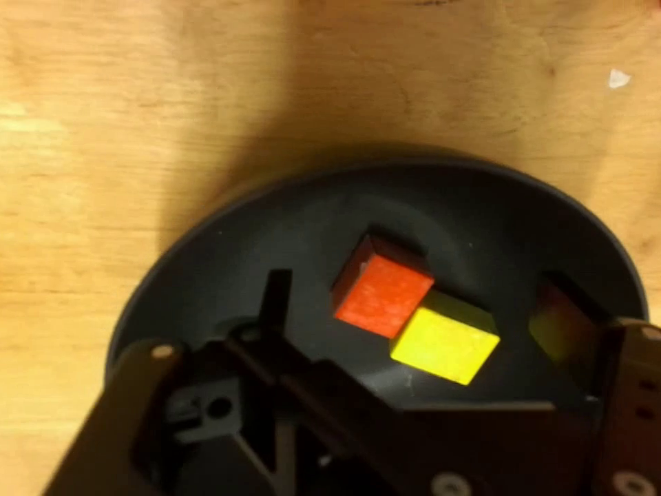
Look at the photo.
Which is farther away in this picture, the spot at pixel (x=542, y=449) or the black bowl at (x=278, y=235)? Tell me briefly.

The black bowl at (x=278, y=235), by depth.

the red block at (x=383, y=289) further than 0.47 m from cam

No

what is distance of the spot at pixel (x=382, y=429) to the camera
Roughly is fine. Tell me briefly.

0.08 m.

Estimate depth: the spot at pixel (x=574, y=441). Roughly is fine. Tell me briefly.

The spot at pixel (x=574, y=441) sits about 0.09 m away.

